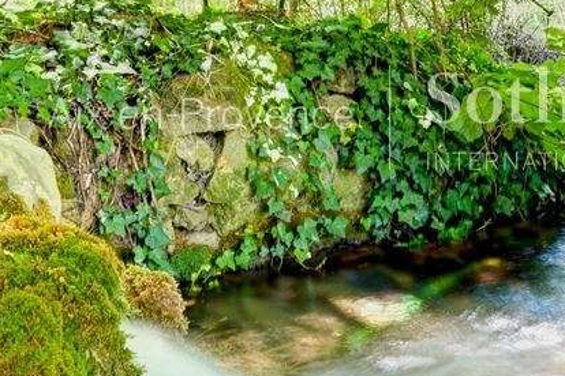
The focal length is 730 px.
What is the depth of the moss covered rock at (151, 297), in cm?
296.9
